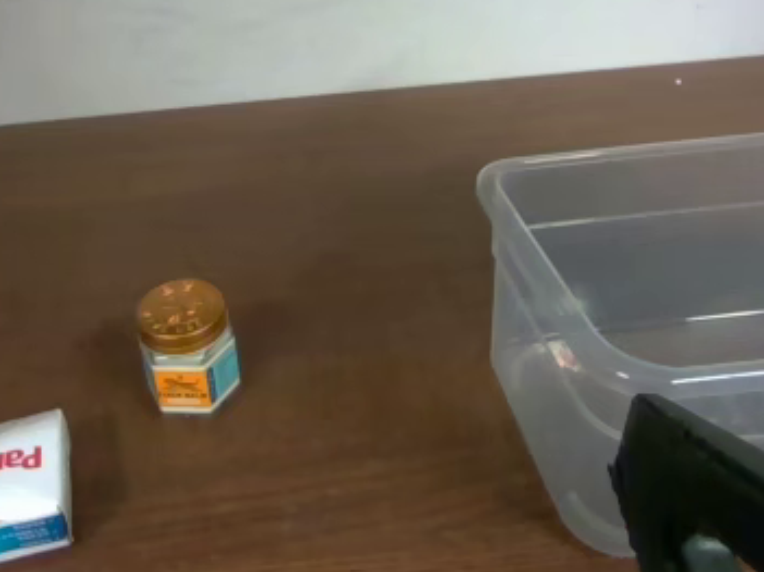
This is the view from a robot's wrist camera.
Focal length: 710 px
### Which side of the frame should the arm head for if it wants to avoid the jar: right or left?
right

### Suppose two grippers wait at opposite side edges of the image. Which one, right or left, has the longer reach to the jar?
right

